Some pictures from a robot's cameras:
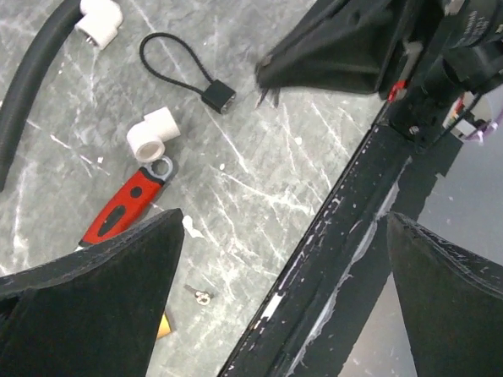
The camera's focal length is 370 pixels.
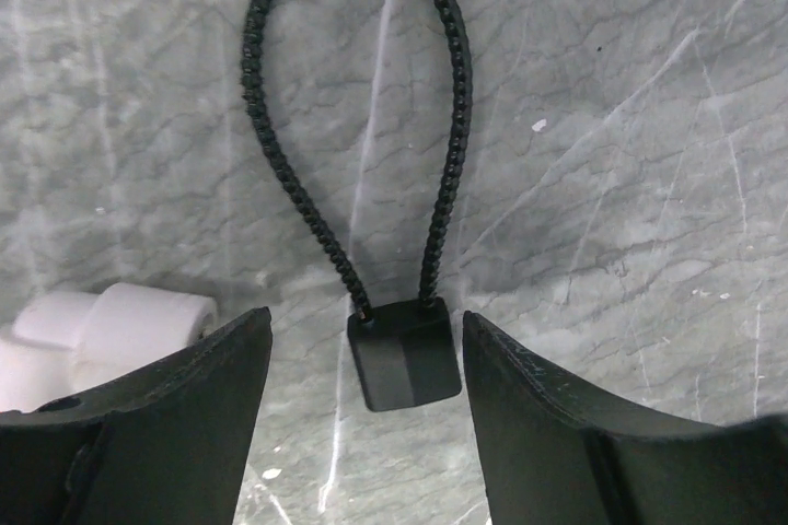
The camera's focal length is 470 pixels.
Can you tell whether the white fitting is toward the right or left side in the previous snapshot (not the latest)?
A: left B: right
A
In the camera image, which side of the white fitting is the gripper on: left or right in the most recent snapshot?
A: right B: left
A
